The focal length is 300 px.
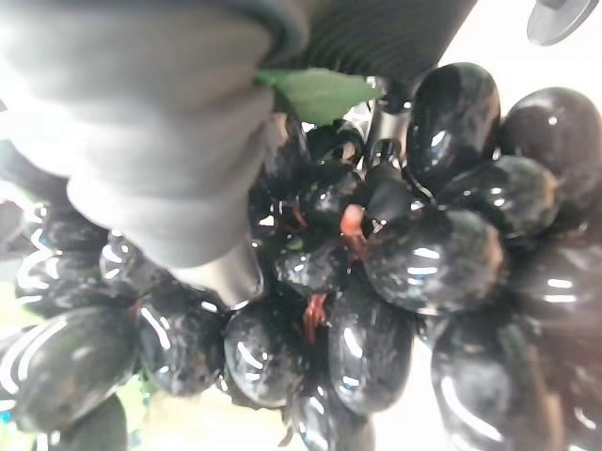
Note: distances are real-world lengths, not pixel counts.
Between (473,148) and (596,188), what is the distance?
0.025 metres

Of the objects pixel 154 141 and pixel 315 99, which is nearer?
pixel 154 141

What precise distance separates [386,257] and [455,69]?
49mm

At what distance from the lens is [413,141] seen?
77 millimetres

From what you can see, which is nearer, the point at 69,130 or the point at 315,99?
the point at 69,130

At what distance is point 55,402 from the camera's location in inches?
2.42

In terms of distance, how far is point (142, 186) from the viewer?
0.155 ft

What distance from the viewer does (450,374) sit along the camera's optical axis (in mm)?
61

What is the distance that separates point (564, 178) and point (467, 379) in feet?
0.155

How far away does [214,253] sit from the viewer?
0.063 meters

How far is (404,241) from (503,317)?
25 mm

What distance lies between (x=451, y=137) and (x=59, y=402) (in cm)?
10.4

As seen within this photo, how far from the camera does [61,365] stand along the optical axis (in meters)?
0.063

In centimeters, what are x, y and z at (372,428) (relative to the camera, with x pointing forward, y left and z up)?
(8.2, -2.3, -5.2)

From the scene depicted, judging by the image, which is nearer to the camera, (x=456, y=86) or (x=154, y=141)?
(x=154, y=141)

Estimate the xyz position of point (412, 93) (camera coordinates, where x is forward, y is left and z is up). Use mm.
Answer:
(84, -35, 41)

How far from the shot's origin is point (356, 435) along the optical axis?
3.08 inches

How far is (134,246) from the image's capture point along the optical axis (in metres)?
0.076

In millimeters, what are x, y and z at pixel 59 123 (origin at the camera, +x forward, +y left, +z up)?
(40, 31, 16)

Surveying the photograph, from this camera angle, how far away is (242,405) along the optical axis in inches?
3.58
